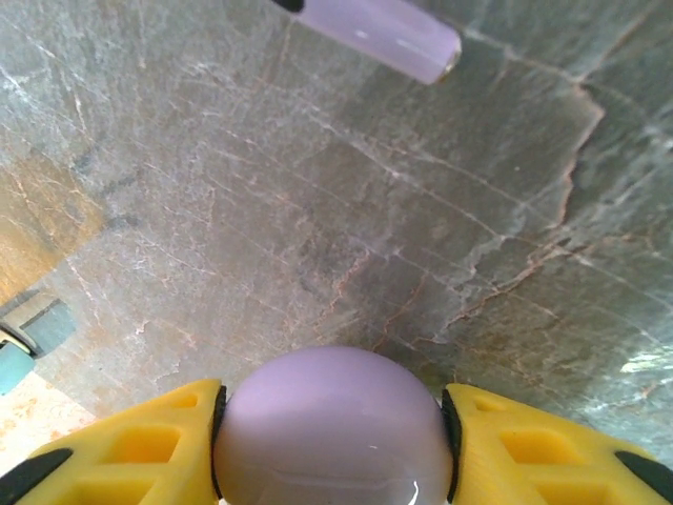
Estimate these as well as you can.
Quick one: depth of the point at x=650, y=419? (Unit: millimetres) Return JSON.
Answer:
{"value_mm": 72}
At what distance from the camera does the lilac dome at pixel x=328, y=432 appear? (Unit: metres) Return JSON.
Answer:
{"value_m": 0.073}
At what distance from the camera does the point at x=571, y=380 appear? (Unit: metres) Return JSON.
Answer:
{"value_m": 0.074}
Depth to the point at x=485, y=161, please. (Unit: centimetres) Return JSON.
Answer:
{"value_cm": 5.4}
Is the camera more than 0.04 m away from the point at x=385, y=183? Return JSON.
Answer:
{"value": true}
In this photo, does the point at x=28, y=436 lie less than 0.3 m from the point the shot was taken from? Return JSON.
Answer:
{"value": false}
